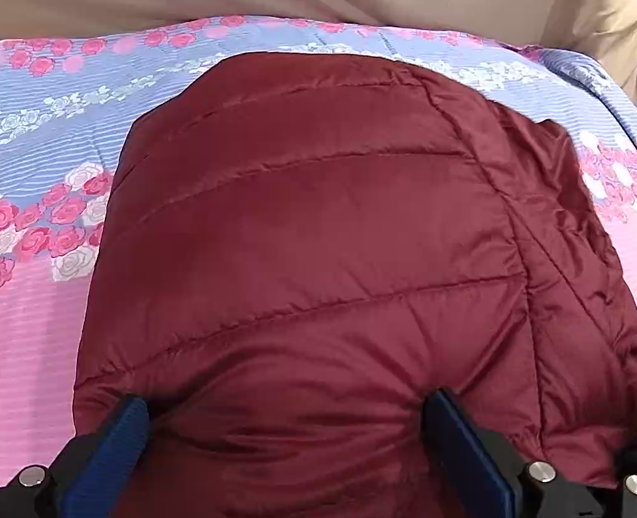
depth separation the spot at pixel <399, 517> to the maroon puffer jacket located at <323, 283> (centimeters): 2.8
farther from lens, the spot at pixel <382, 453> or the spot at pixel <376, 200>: spot at pixel <376, 200>
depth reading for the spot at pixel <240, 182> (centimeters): 13.4
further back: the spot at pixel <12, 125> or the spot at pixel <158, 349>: spot at pixel <12, 125>
